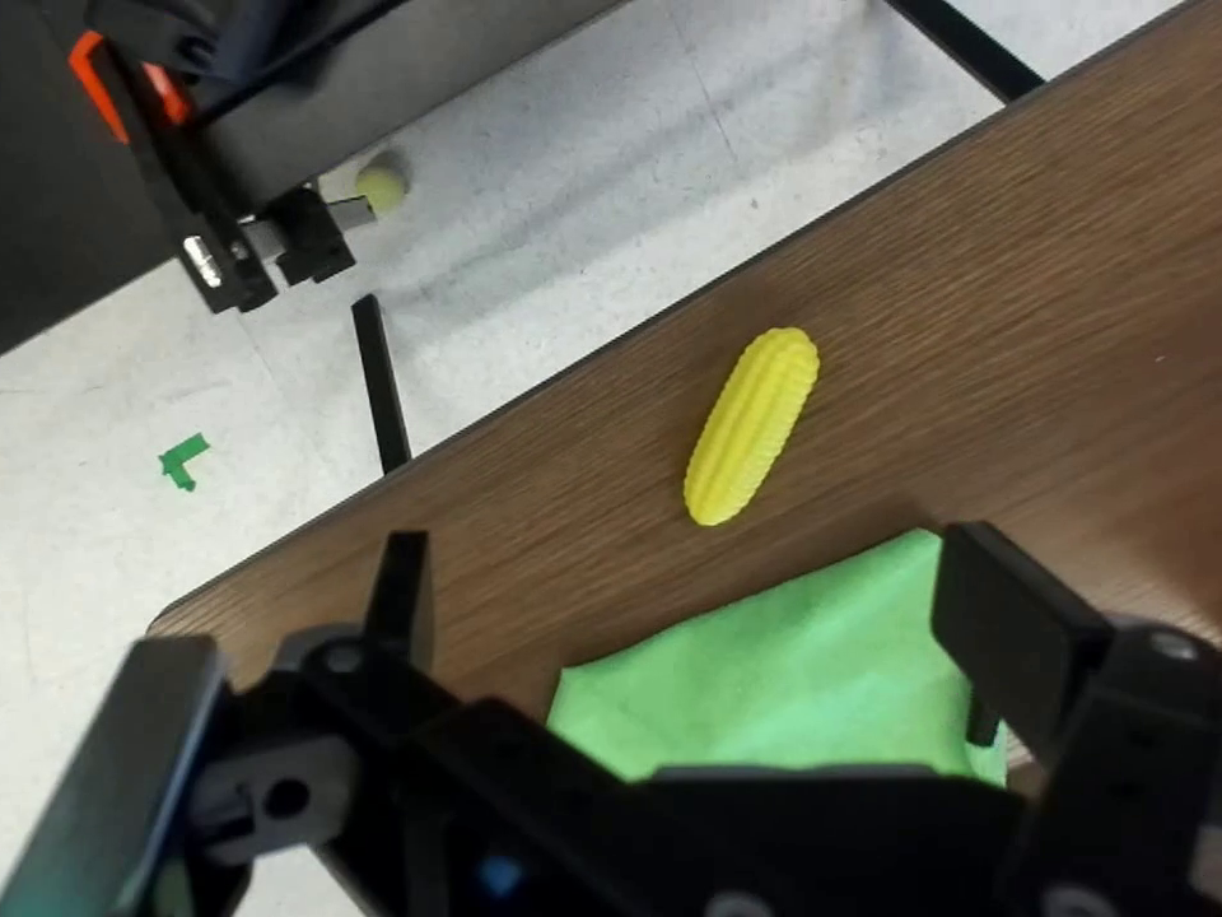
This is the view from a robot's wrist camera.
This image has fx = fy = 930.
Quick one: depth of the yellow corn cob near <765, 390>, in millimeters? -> 414mm
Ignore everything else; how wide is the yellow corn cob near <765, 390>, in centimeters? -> 3.7cm
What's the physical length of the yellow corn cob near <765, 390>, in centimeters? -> 9.9cm
